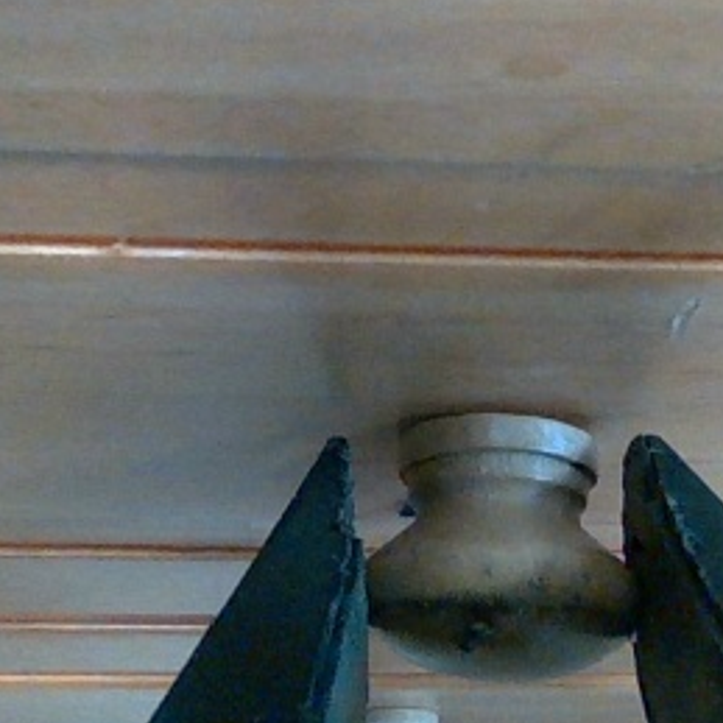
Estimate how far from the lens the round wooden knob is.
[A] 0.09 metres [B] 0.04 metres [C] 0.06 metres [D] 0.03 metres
A
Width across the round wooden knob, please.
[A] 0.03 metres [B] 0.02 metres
B
